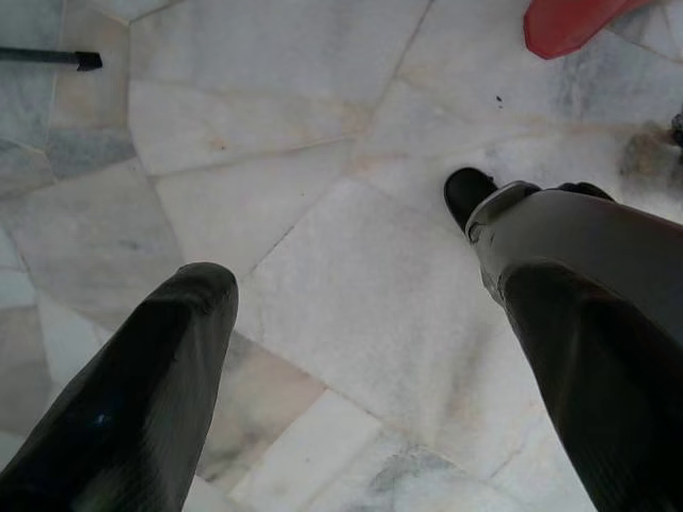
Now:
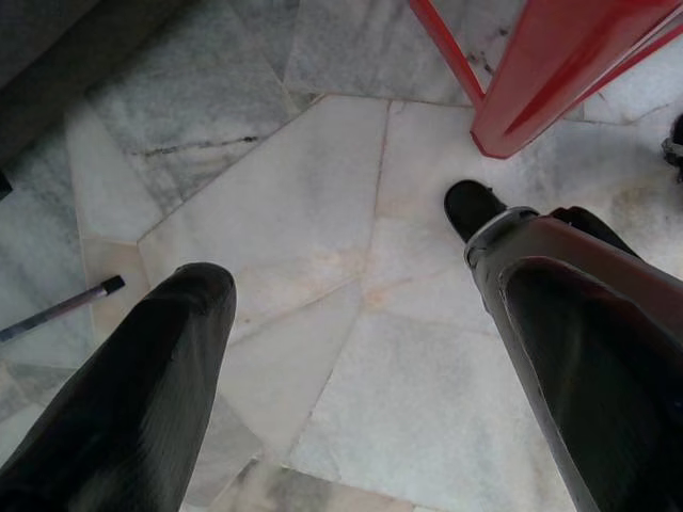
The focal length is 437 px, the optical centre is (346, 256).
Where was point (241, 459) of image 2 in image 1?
hidden
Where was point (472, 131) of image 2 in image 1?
[525, 17]
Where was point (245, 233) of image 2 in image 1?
[252, 50]
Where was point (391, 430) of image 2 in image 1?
[330, 306]
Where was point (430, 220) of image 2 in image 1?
[448, 100]
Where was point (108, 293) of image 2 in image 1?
[80, 69]
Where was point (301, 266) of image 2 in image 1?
[299, 106]
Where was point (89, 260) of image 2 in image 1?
[68, 26]
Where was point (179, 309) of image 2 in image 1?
on the gripper
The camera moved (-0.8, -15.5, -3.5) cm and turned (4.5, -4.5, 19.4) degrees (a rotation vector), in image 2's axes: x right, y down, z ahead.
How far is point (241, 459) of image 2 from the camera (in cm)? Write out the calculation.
In image 1: hidden, so can't triangulate
Depth: about 76.1 cm
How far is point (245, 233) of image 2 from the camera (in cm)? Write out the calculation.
In image 1: (252, 50)
Lens distortion: small
Without the rotation = (252, 50) rotated by (-4.5, 4.5, -19.4) degrees = (235, 128)
Shift in y = 128 - 233 = -105 px
Pixels from centre = 128 - 256 = -128 px
Depth = (focal length * move down - pixels from centre * move ahead) / shift = (437 * (-15.5) - (-128) * (-3.5)) / (-105) = (-6773.5 - 448) / (-105) = -7221.5 / (-105) = 68.8 cm
